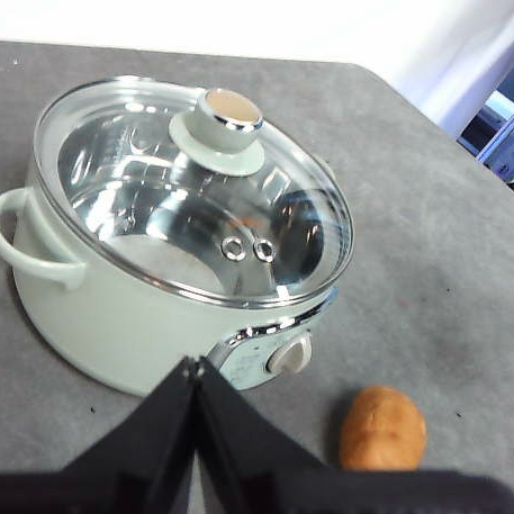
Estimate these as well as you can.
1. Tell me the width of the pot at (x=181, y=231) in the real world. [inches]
about 8.2 inches
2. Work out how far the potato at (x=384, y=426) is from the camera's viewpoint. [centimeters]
about 38.7 centimeters
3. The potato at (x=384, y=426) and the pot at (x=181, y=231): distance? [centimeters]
about 23.9 centimeters
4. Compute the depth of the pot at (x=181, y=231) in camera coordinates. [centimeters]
about 48.2 centimeters
